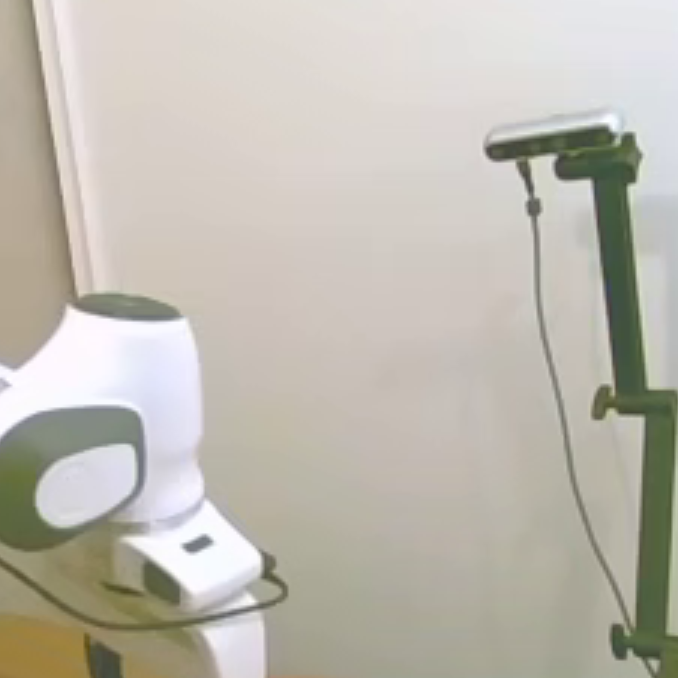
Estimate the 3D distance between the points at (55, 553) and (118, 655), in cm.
8.9
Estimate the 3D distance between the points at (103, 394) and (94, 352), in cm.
2.5
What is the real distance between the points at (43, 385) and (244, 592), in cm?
18.9
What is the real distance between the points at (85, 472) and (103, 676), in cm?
24.7
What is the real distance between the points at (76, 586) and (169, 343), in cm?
21.6
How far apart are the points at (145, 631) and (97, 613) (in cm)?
5.2
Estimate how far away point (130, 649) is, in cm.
80.1
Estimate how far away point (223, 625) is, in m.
0.72
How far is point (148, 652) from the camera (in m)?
0.79
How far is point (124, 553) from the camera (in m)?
0.73
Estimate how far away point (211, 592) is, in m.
0.71
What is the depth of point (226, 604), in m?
0.73
